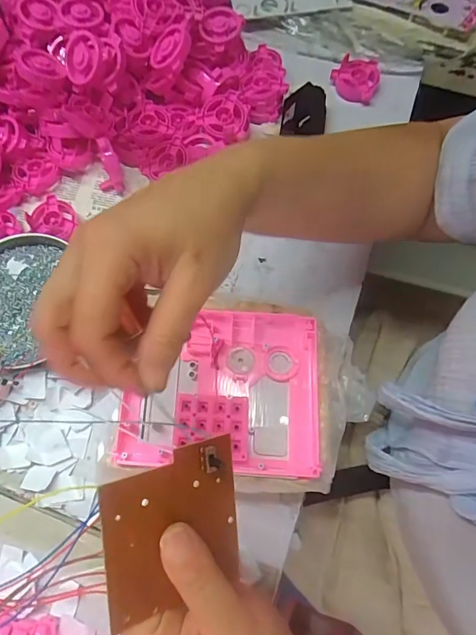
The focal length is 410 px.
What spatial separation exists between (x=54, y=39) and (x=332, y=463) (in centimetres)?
50.6

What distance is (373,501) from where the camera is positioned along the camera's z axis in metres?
0.41

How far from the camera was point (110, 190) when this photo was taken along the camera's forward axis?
1.466 ft

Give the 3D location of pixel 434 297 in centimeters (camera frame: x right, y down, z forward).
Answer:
(31.9, -3.3, 70.9)

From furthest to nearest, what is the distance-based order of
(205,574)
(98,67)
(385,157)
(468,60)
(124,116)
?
(468,60) > (124,116) > (98,67) > (385,157) > (205,574)

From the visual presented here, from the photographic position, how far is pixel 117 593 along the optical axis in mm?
180

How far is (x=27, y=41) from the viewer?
0.43 metres

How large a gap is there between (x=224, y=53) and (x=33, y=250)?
30.9 cm

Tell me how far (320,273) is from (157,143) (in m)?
0.22

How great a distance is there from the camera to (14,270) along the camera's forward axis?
1.309 ft

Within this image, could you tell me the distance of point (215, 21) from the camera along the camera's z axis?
1.527ft

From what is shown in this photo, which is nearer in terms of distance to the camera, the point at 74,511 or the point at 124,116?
the point at 74,511

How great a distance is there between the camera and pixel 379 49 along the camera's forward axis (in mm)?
518

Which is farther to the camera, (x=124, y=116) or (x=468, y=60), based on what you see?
(x=468, y=60)

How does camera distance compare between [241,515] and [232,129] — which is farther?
[232,129]

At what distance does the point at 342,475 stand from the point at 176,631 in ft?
0.78

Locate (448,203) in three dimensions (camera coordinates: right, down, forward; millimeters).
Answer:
(149, -81, 313)

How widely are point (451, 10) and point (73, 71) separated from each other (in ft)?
1.47

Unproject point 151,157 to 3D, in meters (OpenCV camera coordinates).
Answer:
(-0.097, -0.176, 0.450)

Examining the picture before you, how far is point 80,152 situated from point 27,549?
387 millimetres

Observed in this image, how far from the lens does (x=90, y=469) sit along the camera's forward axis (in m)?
0.36

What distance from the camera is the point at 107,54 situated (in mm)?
404

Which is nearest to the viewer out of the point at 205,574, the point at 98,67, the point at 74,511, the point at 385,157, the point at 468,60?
the point at 205,574
